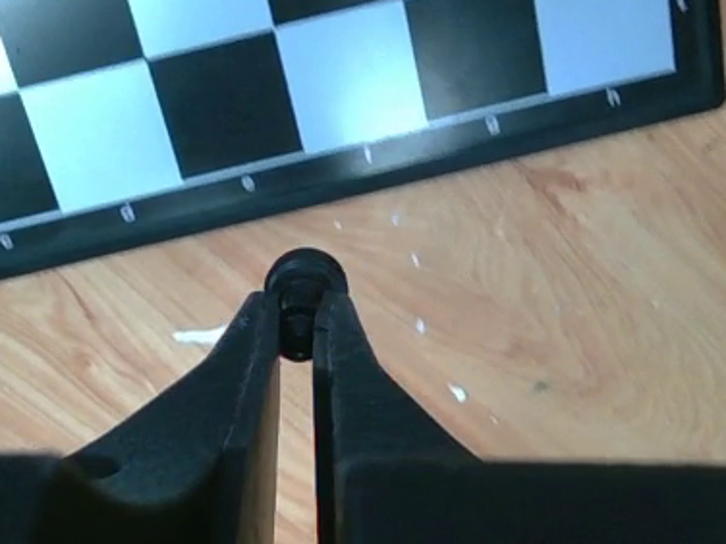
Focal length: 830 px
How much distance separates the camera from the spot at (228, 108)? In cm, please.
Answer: 20.0
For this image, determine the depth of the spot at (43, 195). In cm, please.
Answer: 20.4
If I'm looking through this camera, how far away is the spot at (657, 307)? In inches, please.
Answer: 10.0
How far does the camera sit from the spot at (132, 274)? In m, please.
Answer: 0.232
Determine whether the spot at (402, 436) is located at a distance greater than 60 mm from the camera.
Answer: Yes.
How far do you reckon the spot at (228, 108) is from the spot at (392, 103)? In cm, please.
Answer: 4.0
